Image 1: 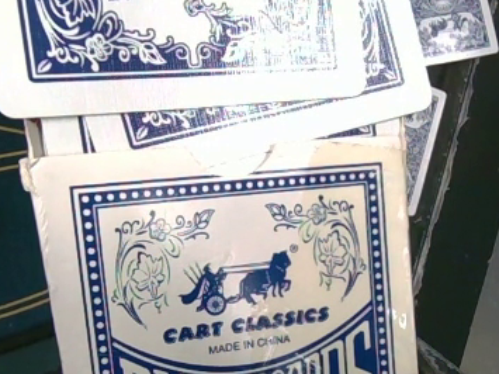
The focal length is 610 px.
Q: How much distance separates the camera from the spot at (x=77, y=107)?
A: Roughly 9.8 centimeters from the viewpoint.
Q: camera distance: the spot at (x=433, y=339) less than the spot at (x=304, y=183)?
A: No
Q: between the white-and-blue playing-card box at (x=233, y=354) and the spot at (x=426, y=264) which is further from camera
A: The spot at (x=426, y=264), it's more distant.
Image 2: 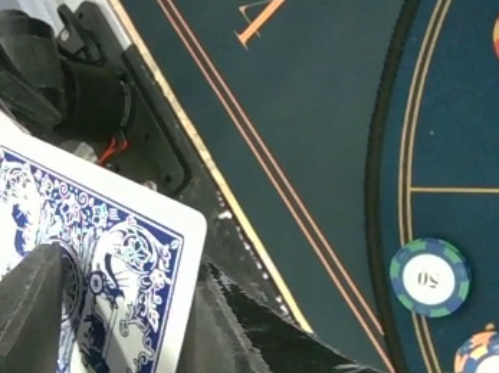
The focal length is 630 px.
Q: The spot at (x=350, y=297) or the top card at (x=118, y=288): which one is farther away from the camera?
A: the spot at (x=350, y=297)
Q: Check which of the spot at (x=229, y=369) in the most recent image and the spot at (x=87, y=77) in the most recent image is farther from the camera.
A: The more distant is the spot at (x=87, y=77) in the most recent image.
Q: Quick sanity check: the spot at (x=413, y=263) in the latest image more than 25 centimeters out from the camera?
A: Yes
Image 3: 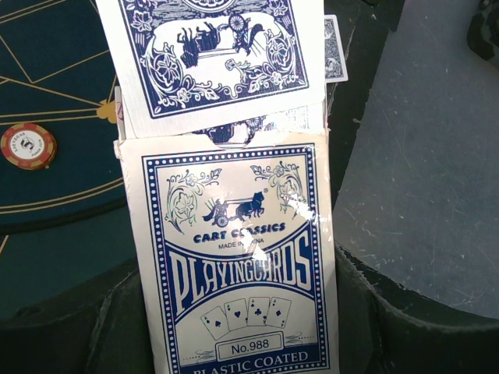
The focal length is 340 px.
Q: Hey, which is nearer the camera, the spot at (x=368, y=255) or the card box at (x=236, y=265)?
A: Pretty sure it's the card box at (x=236, y=265).
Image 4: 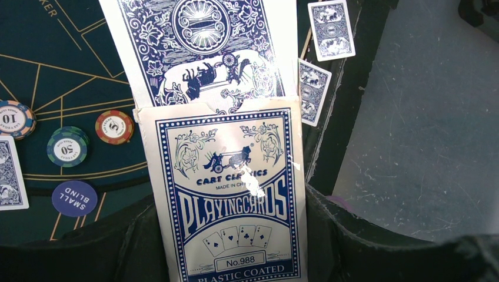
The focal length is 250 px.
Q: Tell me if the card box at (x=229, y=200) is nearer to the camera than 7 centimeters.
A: No
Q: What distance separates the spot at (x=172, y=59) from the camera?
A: Somewhere near 9.1 centimeters.
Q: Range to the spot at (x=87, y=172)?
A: Maybe 30.5 centimeters.
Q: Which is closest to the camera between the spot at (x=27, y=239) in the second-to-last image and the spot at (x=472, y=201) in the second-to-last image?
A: The spot at (x=27, y=239) in the second-to-last image is nearer the lens.
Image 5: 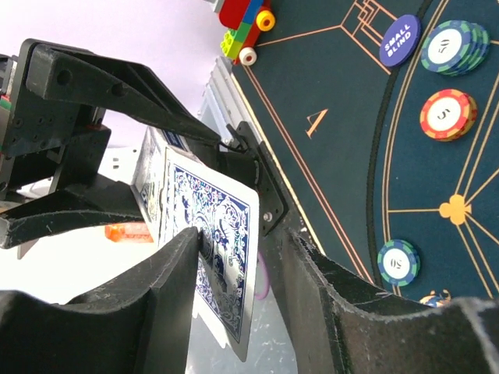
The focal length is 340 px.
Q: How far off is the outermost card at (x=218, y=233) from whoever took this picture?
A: Roughly 13.4 centimeters.
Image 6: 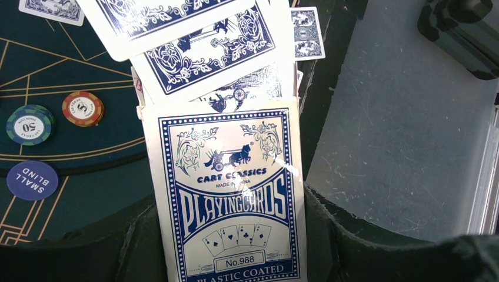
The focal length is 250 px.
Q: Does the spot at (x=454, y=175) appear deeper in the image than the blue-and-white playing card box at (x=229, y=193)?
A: Yes
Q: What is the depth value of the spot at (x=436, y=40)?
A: The depth is 48.8 centimeters.
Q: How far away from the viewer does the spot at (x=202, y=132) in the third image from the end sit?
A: Looks like 9.7 centimeters.
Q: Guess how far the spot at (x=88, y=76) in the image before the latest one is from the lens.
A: It's roughly 17.1 centimeters from the lens.
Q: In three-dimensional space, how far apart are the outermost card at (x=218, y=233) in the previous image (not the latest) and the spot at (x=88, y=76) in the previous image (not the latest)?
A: Around 10.9 centimeters.
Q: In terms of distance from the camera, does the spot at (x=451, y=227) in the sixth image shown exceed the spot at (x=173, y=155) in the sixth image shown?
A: Yes
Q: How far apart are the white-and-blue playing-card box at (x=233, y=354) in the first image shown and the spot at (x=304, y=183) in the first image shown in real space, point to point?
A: I'd say 3.2 centimeters.
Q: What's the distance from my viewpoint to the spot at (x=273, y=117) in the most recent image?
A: I'd estimate 10.9 centimeters.
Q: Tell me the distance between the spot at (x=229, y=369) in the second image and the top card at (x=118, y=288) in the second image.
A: It's about 5.8 centimeters.
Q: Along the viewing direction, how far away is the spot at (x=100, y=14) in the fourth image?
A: That's 30.1 centimeters.
